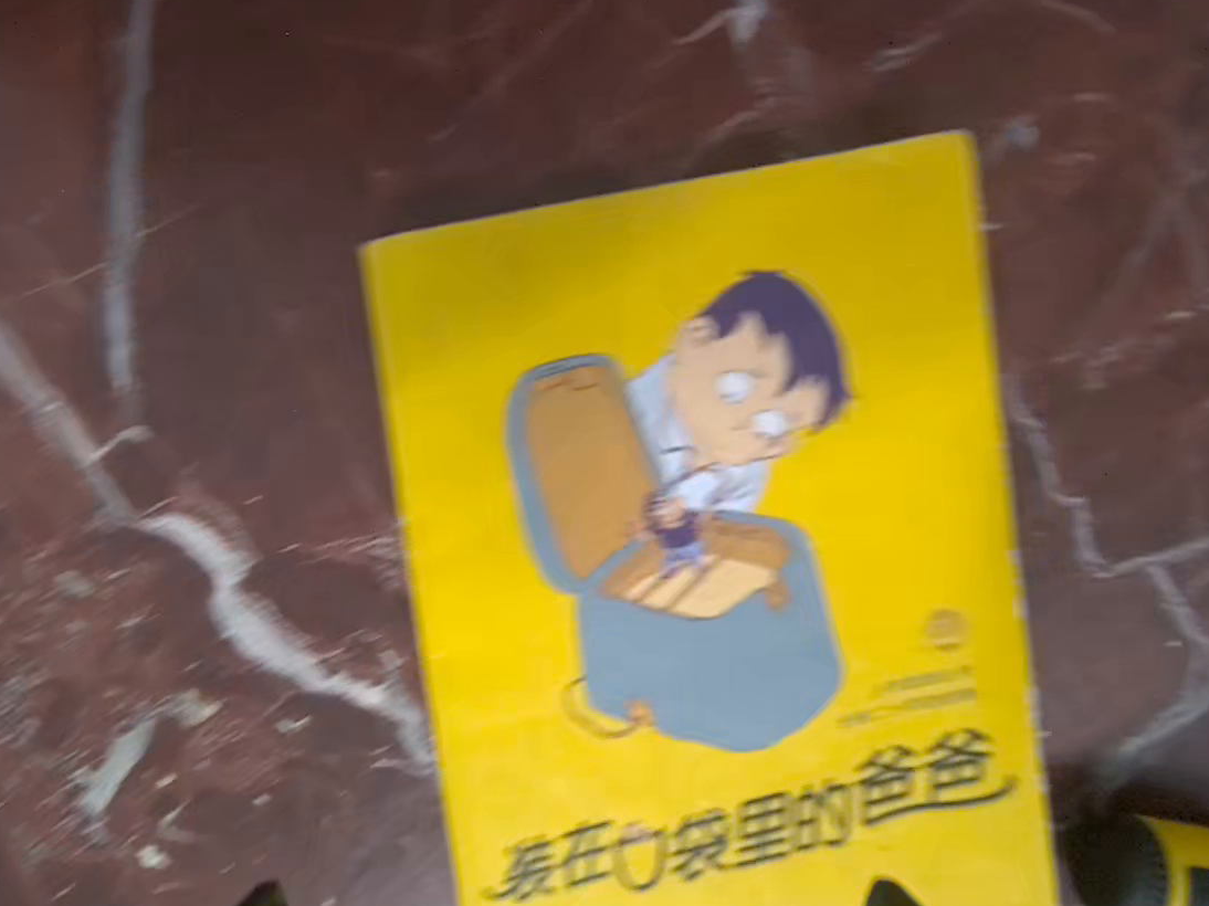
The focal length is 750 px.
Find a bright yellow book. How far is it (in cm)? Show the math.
Position in the image: (694, 383)
Edge pixels: (426, 683), (1020, 595)
Apparent size = √((1020 − 426)² + (683 − 595)²) = 600 px
Actual size ≈ 14.4 cm
Distance from the camera = focal length × actual size / apparent size = 750 × 14.4 / 600 = 18.0 cm
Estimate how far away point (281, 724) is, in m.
0.207
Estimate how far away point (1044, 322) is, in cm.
18.9
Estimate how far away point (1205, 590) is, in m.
0.191
